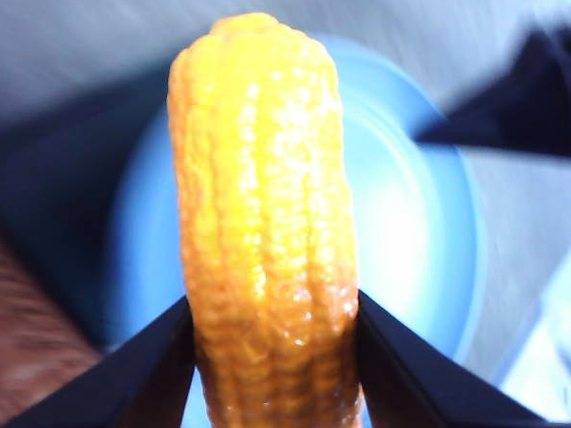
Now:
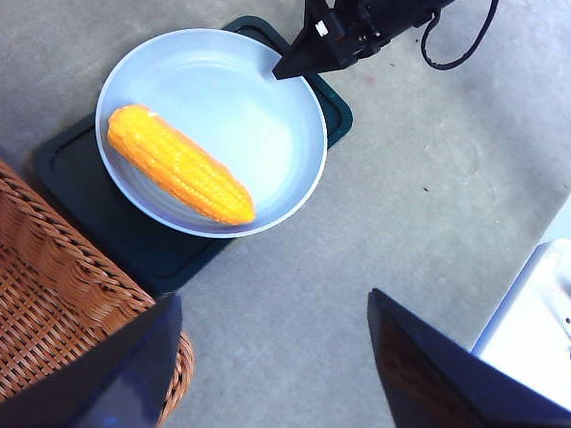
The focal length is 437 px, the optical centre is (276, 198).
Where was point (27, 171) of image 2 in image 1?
out of view
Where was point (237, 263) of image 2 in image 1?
hidden
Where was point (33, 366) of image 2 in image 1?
out of view
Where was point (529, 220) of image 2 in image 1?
[530, 283]
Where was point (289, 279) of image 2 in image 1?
hidden
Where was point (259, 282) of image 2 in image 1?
hidden
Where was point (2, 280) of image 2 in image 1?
out of view
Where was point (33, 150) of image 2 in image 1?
out of view
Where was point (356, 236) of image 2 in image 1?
hidden
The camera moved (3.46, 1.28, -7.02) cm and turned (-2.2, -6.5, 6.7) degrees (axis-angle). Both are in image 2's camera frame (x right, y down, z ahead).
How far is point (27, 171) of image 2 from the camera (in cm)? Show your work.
Match in image 1: out of view, so can't triangulate
Estimated depth ≈ 36.7 cm
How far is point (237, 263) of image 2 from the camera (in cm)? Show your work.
Match in image 1: hidden, so can't triangulate
Estimated depth ≈ 38.7 cm
